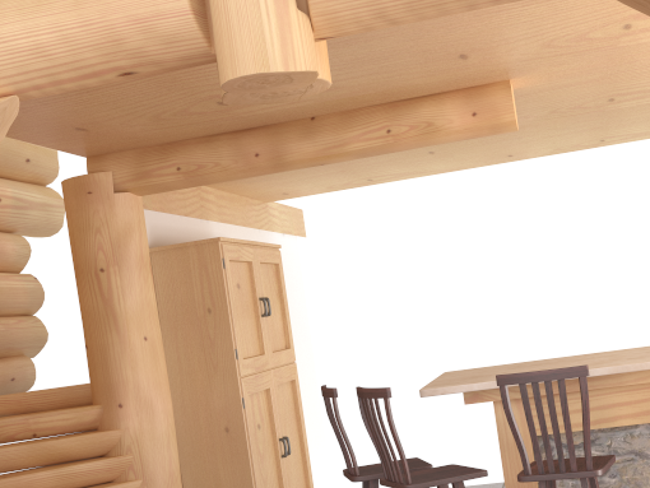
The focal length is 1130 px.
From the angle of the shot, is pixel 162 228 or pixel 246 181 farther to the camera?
pixel 246 181

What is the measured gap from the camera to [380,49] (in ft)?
19.7

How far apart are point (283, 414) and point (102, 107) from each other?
161 inches

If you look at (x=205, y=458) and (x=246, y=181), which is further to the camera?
(x=246, y=181)

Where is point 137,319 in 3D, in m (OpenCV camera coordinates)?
(-1.32, 0.53, 7.91)

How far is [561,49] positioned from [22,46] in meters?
3.40

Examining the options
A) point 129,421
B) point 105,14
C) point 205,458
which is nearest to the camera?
point 105,14

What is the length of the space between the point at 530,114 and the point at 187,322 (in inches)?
123

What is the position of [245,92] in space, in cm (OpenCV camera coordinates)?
(-31, -59, 444)

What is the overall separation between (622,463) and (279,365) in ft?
14.8

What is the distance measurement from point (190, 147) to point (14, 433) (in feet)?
7.67

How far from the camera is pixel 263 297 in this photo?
9.41 metres

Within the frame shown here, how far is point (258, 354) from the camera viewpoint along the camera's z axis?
9267 millimetres

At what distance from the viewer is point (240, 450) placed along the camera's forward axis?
853 cm

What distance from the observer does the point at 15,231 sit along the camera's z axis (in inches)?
370

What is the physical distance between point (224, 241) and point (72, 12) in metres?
4.40

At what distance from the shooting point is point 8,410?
26.5ft

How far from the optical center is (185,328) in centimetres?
866

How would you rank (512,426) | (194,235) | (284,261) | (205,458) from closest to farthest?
(512,426) → (205,458) → (194,235) → (284,261)

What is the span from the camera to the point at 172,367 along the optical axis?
28.5 ft

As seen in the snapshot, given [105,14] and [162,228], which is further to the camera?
[162,228]

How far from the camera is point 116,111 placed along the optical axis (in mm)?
6616

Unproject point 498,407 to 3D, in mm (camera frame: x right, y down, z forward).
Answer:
(877, 824, 5671)
